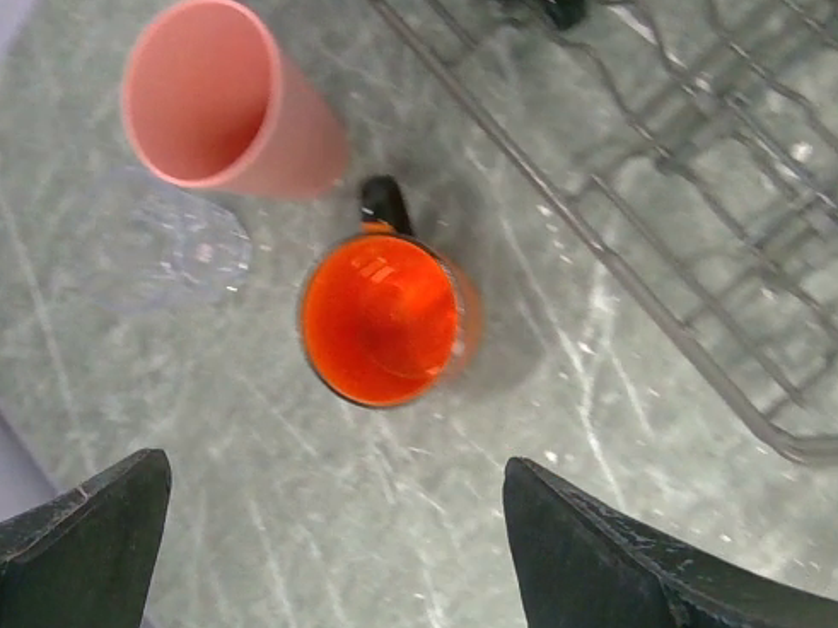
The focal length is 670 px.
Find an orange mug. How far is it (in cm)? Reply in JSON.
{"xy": [388, 311], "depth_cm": 41.8}
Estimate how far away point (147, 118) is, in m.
0.339
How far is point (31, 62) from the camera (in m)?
0.505
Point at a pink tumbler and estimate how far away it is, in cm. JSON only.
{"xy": [222, 113], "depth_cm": 38.7}
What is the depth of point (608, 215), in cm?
37.5
